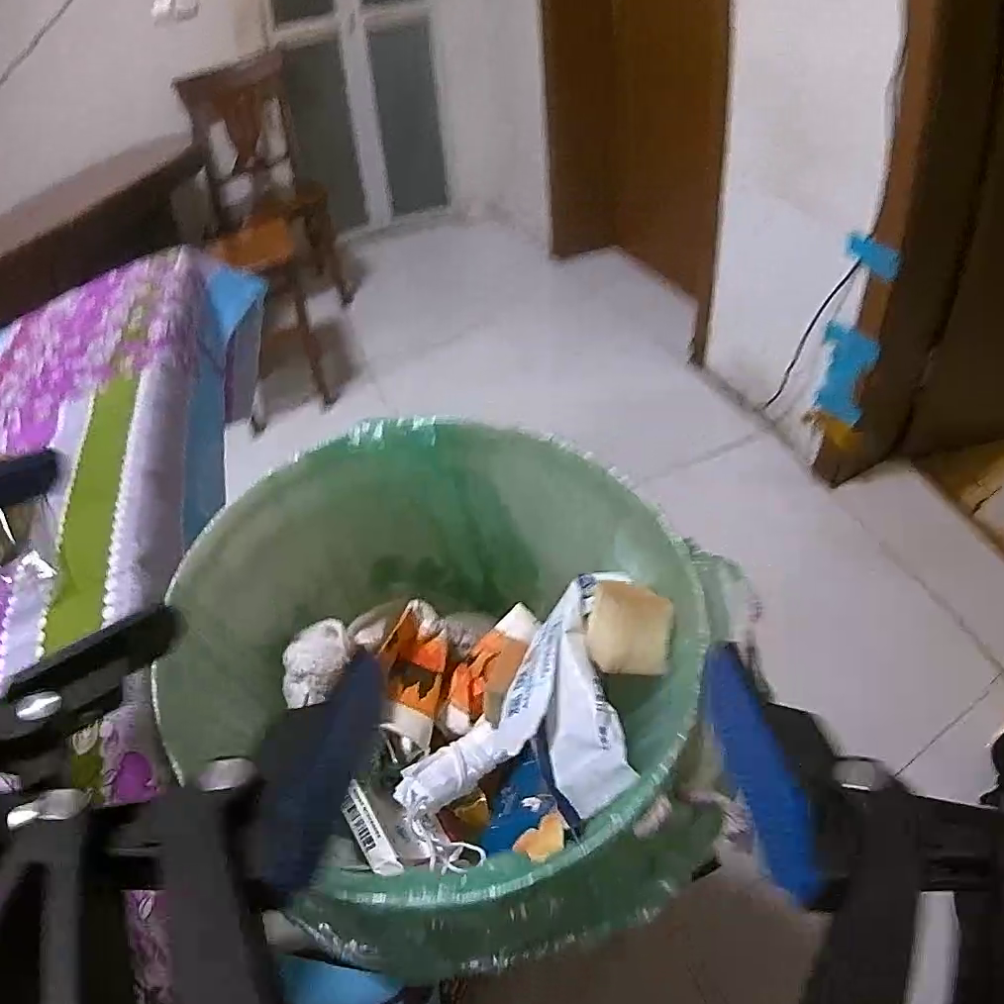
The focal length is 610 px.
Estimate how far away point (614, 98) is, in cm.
172.4
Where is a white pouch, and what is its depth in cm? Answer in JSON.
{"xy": [567, 713], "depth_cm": 24.6}
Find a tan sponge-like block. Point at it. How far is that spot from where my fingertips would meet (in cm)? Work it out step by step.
Where the fingertips would meet: pixel (548, 665), depth ≈ 12.9 cm
Tan sponge-like block: pixel (629, 629), depth ≈ 24.7 cm
Forward = object depth - fingertip depth = 24.7 - 12.9 = 11.8 cm
Right of the fingertips ≈ 3.4 cm
Down from the fingertips ≈ 1.8 cm
Total distance = √(forward² + right² + down²) = √(11.8² + 3.4² + 1.8²) = 12.4 cm
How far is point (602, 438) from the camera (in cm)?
139.6
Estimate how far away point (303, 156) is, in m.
2.034
